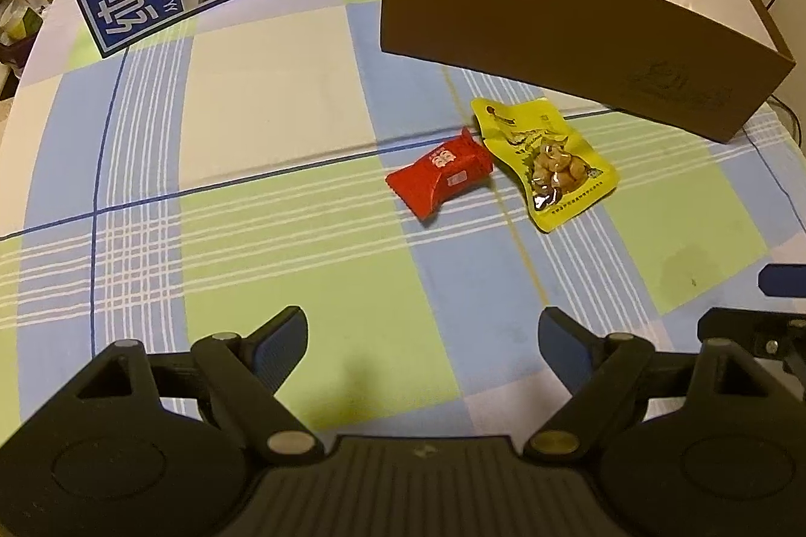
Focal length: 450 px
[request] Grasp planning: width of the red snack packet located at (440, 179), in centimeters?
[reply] 3 cm or so.
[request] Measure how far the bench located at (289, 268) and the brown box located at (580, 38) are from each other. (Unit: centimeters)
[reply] Approximately 26 cm.
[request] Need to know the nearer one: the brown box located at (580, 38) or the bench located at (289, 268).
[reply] The bench, I think.
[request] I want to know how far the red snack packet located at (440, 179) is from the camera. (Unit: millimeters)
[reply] Depth: 282 mm.
